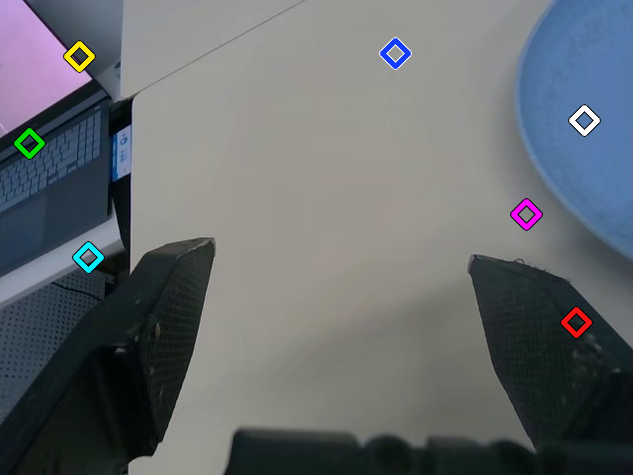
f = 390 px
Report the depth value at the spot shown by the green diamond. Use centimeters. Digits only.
64
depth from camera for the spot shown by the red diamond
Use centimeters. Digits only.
7
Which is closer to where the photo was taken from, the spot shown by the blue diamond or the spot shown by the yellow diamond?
spot shown by the blue diamond
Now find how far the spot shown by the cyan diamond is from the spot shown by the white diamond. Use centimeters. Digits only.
52
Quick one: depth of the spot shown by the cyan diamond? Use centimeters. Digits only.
49
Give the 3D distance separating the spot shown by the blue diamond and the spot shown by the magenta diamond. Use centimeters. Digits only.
14
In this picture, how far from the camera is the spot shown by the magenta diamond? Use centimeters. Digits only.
18
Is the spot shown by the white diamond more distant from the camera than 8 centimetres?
Yes
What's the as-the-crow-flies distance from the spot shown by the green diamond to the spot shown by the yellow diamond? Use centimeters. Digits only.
17
